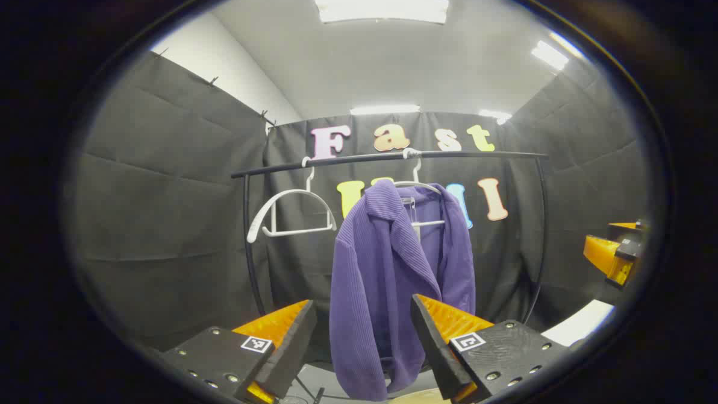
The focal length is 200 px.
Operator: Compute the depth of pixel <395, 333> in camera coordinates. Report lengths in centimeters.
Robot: 27.6
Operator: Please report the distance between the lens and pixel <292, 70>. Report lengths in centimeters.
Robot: 175.4
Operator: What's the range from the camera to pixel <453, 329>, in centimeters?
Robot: 8.0
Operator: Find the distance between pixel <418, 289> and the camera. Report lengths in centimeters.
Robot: 29.0
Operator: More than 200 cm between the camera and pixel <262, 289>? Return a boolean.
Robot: False
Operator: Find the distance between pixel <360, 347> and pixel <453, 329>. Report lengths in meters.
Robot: 0.216
